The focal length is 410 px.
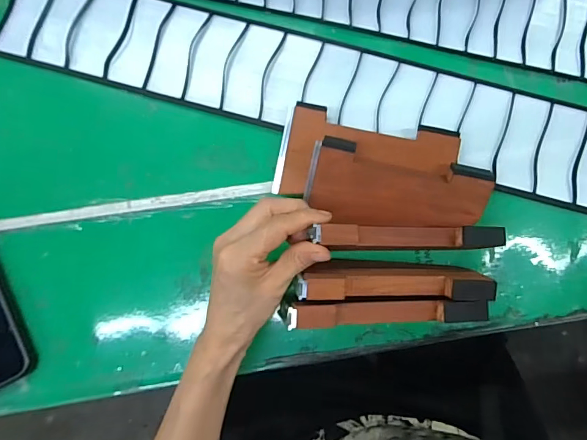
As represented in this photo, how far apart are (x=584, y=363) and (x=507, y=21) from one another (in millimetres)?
974

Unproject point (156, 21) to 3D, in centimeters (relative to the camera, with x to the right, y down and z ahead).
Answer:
(-12.8, -19.1, 40.0)

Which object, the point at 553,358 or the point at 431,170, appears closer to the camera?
the point at 431,170

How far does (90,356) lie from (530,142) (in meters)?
0.43

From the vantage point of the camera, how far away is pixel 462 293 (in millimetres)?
306

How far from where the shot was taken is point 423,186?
0.34m

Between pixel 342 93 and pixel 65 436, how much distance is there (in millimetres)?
1088

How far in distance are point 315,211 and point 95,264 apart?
213mm

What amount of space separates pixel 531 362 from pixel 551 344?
71 mm

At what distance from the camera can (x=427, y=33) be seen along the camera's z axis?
367mm

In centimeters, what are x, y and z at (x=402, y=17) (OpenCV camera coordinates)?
(10.5, -19.5, 37.0)

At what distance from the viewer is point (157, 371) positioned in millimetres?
382

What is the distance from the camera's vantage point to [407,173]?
33.4 centimetres

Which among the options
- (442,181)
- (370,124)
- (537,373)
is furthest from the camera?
(537,373)

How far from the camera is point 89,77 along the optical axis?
40.2 cm

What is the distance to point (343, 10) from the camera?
0.38 m

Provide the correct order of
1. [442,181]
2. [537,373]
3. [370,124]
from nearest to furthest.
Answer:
[442,181] → [370,124] → [537,373]

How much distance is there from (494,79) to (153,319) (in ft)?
1.24

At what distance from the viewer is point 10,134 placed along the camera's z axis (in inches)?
16.22

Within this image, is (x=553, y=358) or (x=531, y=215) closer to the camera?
(x=531, y=215)

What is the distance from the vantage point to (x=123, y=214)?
1.293 feet

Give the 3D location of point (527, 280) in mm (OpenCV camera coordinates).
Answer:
(211, 54, 352)

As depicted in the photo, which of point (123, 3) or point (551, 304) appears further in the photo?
point (123, 3)
